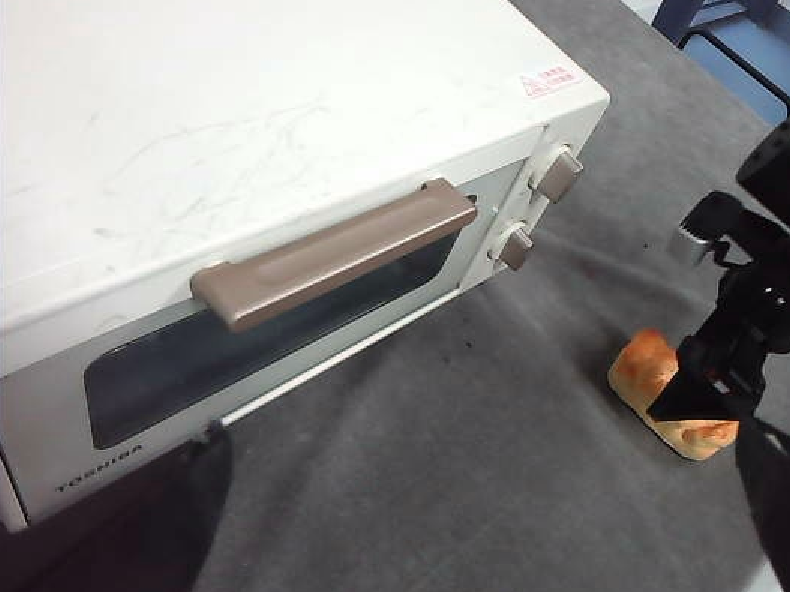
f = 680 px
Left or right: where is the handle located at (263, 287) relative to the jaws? From what I can see, left.
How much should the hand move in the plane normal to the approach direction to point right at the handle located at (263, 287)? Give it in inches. It's 3.5in left and 1.0in down.
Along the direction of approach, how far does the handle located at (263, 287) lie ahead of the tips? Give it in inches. Close to 5.6in.
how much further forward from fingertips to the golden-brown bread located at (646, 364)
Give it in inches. That'd be 14.2in.
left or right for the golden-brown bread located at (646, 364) Looks like right.
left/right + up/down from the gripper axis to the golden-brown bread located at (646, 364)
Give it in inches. You'd move 4.8in right and 6.9in down.
